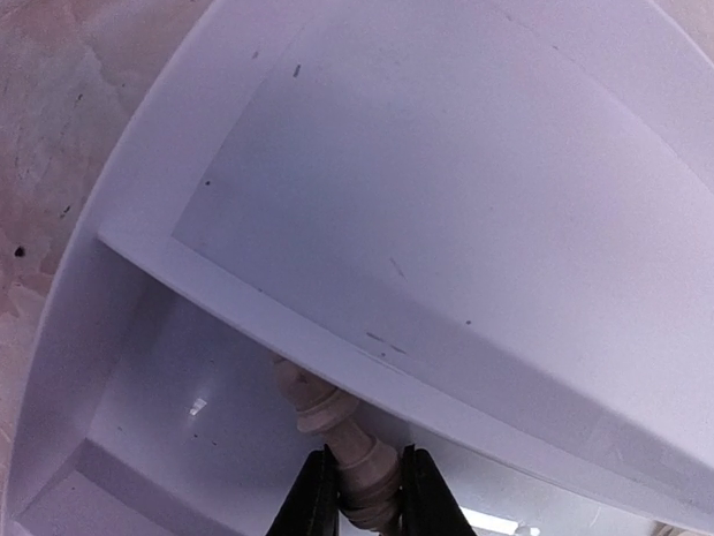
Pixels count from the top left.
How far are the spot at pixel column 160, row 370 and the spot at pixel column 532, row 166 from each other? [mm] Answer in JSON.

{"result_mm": 106}

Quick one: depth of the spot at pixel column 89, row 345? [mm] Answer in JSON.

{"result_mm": 75}

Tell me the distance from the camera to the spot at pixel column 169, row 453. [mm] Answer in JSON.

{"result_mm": 92}

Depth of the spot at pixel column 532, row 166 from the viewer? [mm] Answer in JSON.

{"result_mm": 94}

